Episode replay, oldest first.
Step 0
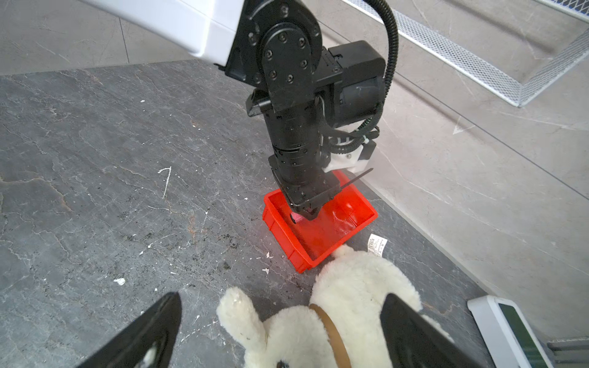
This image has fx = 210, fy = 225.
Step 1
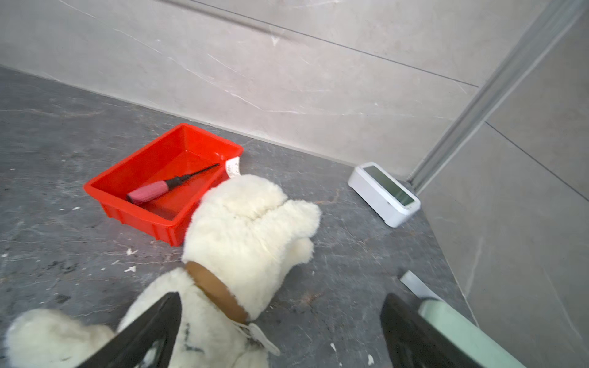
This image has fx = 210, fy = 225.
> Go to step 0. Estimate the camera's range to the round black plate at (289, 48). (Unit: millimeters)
The round black plate at (289, 48) appears at a camera distance of 137 mm.
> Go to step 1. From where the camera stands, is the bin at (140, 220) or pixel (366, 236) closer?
Comparing how far the bin at (140, 220) and pixel (366, 236) are from the camera, the nearer is the bin at (140, 220).
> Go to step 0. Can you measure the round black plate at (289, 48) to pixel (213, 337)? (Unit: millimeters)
The Euclidean distance from the round black plate at (289, 48) to pixel (213, 337) measures 314 mm.
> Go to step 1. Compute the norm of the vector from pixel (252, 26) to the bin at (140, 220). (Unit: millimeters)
The Euclidean distance from pixel (252, 26) to the bin at (140, 220) measures 393 mm.
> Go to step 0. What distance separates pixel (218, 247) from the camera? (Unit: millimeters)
The scene depth at pixel (218, 247) is 333 mm.
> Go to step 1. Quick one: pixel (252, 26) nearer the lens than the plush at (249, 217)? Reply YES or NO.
NO
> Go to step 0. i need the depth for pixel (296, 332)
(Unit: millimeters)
Looking through the camera, pixel (296, 332) is about 227 mm away.
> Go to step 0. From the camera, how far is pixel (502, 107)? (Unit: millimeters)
The estimated depth of pixel (502, 107) from the camera is 365 mm.
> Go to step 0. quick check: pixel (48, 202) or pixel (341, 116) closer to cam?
Of pixel (48, 202) and pixel (341, 116), the shallower in depth is pixel (341, 116).
